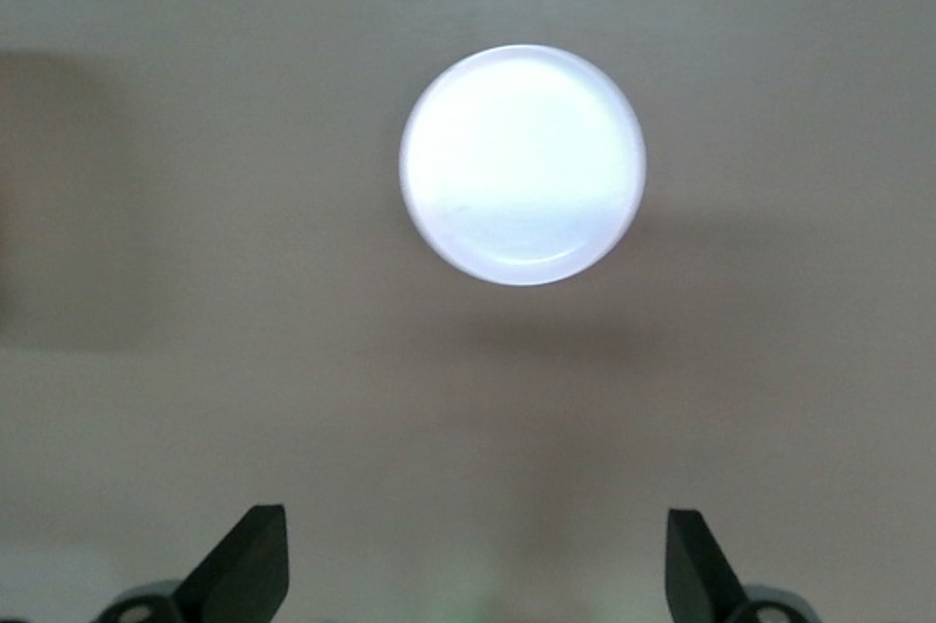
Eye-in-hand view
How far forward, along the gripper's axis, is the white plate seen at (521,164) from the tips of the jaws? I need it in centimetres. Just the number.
36.8
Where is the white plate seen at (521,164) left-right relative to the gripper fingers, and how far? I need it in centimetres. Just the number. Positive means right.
+1.2
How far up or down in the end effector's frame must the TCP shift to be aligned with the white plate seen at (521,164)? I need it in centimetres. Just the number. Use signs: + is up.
+11.7
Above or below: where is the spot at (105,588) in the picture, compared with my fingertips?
below
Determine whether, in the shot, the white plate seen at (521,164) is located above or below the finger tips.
above
